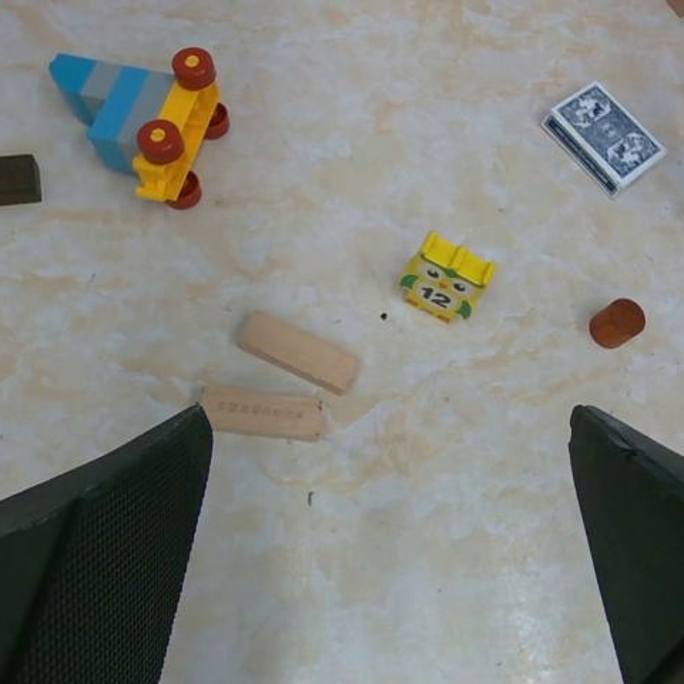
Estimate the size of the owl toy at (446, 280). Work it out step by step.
Physical span ≈ 5.0 cm
Opposite edges: (409, 261), (479, 297)
Apparent span = sqrt((479 - 409)^2 + (297 - 261)^2) = 79 px
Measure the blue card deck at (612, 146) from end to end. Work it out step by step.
Physical span ≈ 8.9 cm
Opposite edges: (566, 100), (641, 175)
Apparent span = sqrt((641 - 566)^2 + (175 - 100)^2) = 106 px
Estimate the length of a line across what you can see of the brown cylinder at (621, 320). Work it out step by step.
Physical span ≈ 3.8 cm
Opposite edges: (595, 338), (640, 308)
Apparent span = sqrt((640 - 595)^2 + (338 - 308)^2) = 54 px
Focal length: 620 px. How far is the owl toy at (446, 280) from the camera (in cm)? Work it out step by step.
Depth = focal length * physical span / apparent span = 620 * 5.0 / 79 = 39.2 cm
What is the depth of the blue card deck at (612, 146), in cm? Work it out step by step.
Depth = focal length * physical span / apparent span = 620 * 8.9 / 106 = 52.1 cm
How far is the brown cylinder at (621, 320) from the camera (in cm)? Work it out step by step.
Depth = focal length * physical span / apparent span = 620 * 3.8 / 54 = 43.6 cm
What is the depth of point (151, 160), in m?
0.382
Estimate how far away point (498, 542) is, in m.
0.394
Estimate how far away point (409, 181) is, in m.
0.480
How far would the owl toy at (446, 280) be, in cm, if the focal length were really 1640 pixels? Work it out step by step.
Depth = focal length * physical span / apparent span = 1640 * 5.0 / 79 = 103.8 cm
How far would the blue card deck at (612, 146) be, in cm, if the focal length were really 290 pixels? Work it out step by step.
Depth = focal length * physical span / apparent span = 290 * 8.9 / 106 = 24.3 cm
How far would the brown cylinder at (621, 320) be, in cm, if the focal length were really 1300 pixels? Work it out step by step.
Depth = focal length * physical span / apparent span = 1300 * 3.8 / 54 = 91.5 cm
